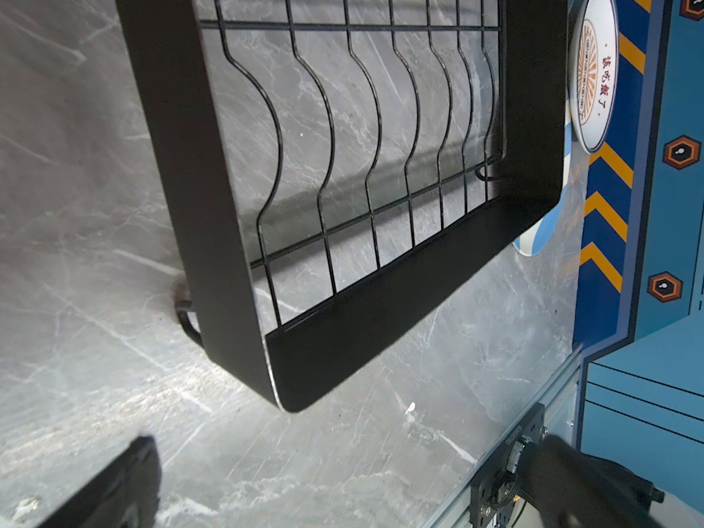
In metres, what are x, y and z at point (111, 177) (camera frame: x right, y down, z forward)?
(-0.092, -0.031, 0.145)

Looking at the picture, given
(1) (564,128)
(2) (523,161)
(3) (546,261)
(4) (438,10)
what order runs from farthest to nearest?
(3) (546,261) > (2) (523,161) > (1) (564,128) > (4) (438,10)

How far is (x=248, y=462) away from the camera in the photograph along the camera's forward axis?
215 millimetres

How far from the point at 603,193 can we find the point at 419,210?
0.533 m

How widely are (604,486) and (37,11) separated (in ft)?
0.652

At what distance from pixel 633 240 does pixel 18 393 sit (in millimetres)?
771

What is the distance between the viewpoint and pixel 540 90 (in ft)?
0.942

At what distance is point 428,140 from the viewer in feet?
0.907

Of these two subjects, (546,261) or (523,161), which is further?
(546,261)

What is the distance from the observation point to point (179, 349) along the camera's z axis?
176 millimetres

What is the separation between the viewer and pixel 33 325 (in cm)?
13.7

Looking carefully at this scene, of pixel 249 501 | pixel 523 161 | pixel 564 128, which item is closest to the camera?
pixel 249 501

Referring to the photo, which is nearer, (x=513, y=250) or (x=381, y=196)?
(x=381, y=196)

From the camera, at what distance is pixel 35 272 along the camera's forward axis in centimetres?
13.4

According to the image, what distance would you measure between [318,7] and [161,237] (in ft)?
0.431

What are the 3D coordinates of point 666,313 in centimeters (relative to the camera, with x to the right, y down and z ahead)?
(50.5, 7.3, 62.7)

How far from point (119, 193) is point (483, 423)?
16.64 inches

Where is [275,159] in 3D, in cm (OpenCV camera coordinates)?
(-3.8, -4.9, 18.9)

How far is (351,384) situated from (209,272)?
165 mm

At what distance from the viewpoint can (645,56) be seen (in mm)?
578

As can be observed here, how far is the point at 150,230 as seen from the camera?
0.158 meters

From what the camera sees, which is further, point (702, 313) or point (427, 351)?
point (702, 313)

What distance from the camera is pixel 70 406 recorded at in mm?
150
